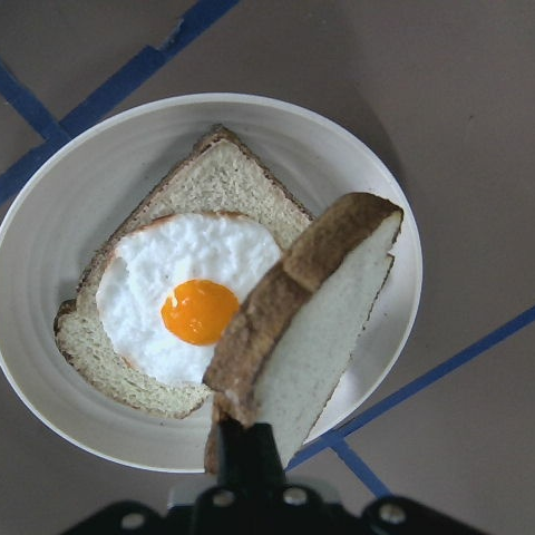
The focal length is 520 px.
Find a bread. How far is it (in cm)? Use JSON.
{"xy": [283, 351], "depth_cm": 16.0}
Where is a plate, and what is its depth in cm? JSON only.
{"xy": [75, 201], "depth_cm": 22.1}
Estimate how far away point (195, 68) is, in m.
0.211
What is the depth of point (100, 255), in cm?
22.6
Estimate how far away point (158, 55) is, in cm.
20.7
